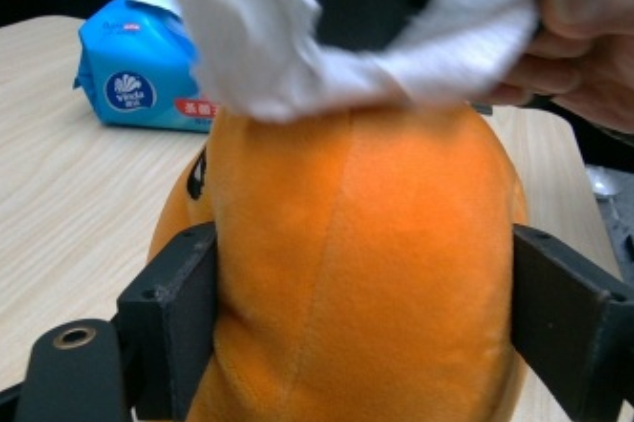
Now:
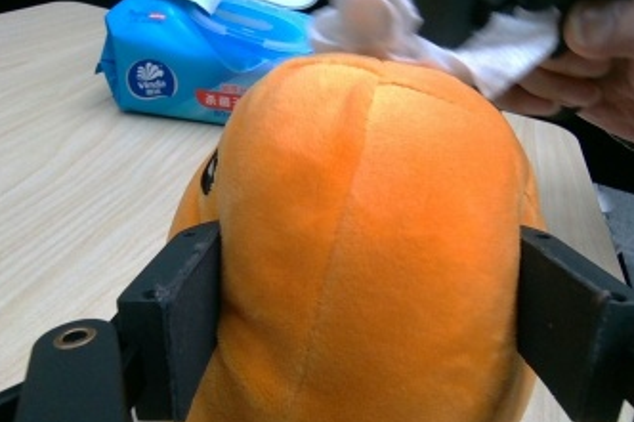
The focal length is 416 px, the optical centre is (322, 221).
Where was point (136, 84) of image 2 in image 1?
[115, 97]
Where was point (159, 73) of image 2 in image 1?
[136, 84]
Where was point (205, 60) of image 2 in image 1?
[181, 68]
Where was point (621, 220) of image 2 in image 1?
[629, 202]
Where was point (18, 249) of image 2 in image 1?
out of view
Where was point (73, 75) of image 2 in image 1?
[56, 90]
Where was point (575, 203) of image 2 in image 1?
[568, 193]
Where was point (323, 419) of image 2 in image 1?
moved
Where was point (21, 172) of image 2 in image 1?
[2, 193]
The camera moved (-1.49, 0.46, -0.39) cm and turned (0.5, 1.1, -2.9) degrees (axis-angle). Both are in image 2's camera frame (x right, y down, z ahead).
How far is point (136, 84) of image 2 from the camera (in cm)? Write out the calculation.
In image 1: (115, 97)
Lens distortion: small
Corrected for the turn = (115, 97) rotated by (-0.5, -1.1, 2.9) degrees = (112, 89)
Shift in x = 112 - 136 = -24 px
Pixels from centre = 112 - 322 = -210 px
Depth = (focal length × move right - pixels from centre × move ahead) / shift = (416 × (-1.49) - (-210) × (-0.39)) / (-24) = (-619.84 - 81.9) / (-24) = -701.74 / (-24) = 29.2 cm
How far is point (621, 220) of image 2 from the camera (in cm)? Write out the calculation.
In image 1: (629, 202)
Lens distortion: small
Corrected for the turn = (629, 202) rotated by (-0.5, -1.1, 2.9) degrees = (617, 221)
Shift in x = 617 - 621 = -4 px, too small to triangulate
Depth by eye ≈ 142.6 cm
